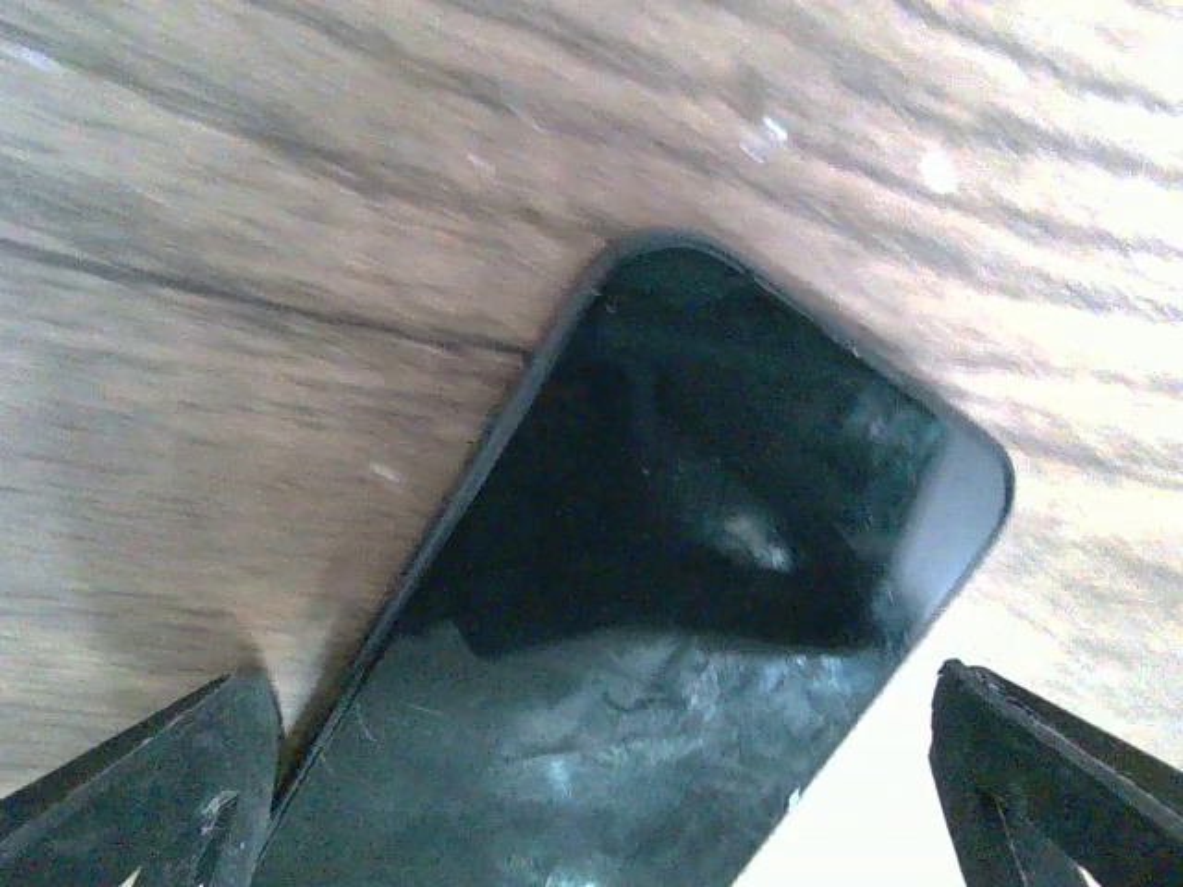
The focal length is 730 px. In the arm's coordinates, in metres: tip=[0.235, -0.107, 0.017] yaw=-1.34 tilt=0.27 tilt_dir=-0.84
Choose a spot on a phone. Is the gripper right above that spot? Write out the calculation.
Phone: at (699, 536)
Going straight down, the gripper lands at: (596, 696)
Offset right in the image ~ 0.014 m
Offset up in the image ~ 0.021 m
Image right, in the arm's axes = (cos(yaw), sin(yaw)) = (cos(-1.34), sin(-1.34)) = (0.229, -0.973)
Image up, in the arm's axes = (-sin(yaw), cos(yaw)) = (0.973, 0.229)
Move = offset right * image right + offset up * image up = 0.014 * (0.229, -0.973) + 0.021 * (0.973, 0.229) = (0.024, -0.009) m
Target = tip + move = (0.235, -0.107) + (0.024, -0.009) = (0.259, -0.116) m
Distance to move = sqrt(0.024**2 + (-0.009)**2) = 0.026 m
Lined up (within 0.02 m)? 0.026 >= 0.02, so no
